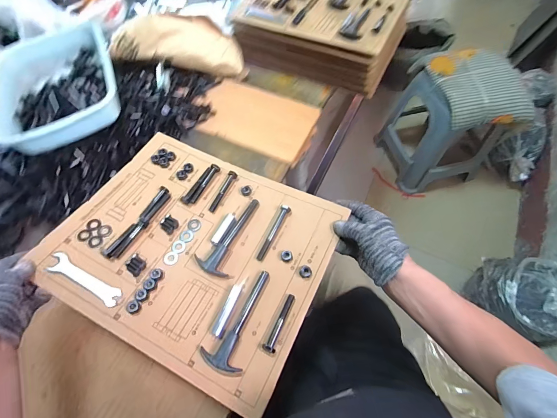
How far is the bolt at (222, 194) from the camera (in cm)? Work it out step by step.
Opposite edges: (234, 171), (209, 211)
Actual size parallel to the image plane ≈ 7.6 cm
Size in pixels = √((234 − 209)² + (211 − 171)²) = 47 px
Focal length ≈ 290 px
Distance = focal length × actual size ÷ size in pixels = 290 × 7.6 ÷ 47 = 46.9 cm
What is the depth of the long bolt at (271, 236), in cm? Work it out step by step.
Opposite edges: (287, 205), (259, 261)
Actual size parallel to the image plane ≈ 9.2 cm
Size in pixels = √((287 − 259)² + (261 − 205)²) = 63 px
Distance = focal length × actual size ÷ size in pixels = 290 × 9.2 ÷ 63 = 42.3 cm
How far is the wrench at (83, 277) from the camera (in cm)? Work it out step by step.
Opposite edges: (51, 255), (121, 297)
Actual size parallel to the image plane ≈ 10.9 cm
Size in pixels = √((121 − 51)² + (297 − 255)²) = 82 px
Distance = focal length × actual size ÷ size in pixels = 290 × 10.9 ÷ 82 = 38.5 cm
